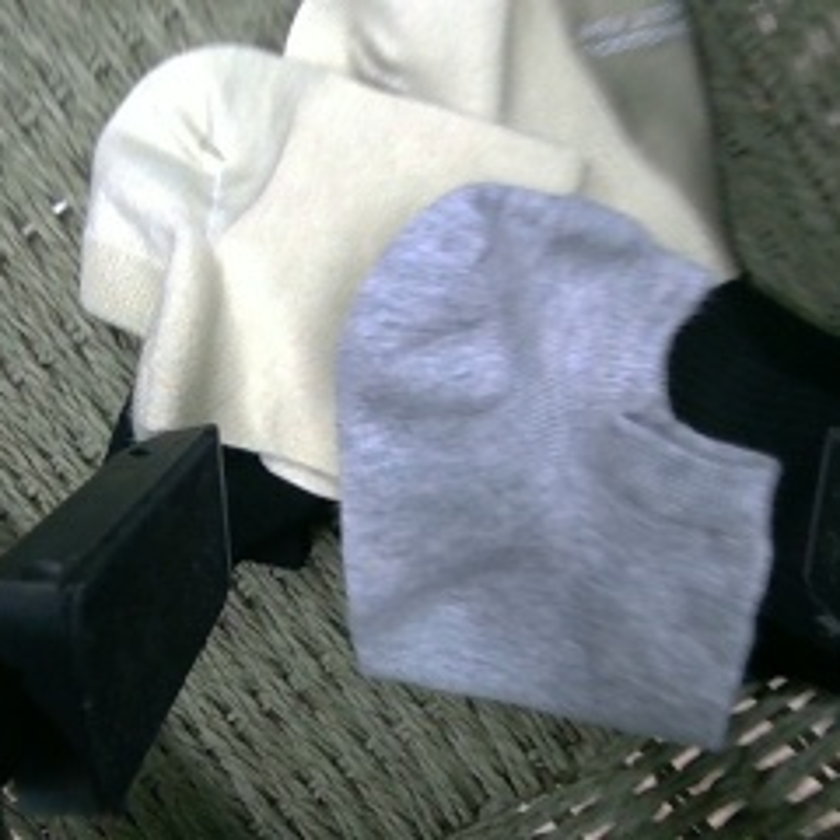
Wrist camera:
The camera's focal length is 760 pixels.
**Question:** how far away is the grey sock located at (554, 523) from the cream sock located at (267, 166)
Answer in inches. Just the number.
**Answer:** 3.6

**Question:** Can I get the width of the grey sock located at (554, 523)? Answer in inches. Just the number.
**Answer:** 2.9

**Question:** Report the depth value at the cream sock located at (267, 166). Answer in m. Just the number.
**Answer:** 0.155

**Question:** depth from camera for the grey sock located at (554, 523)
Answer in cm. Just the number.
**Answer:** 14.0

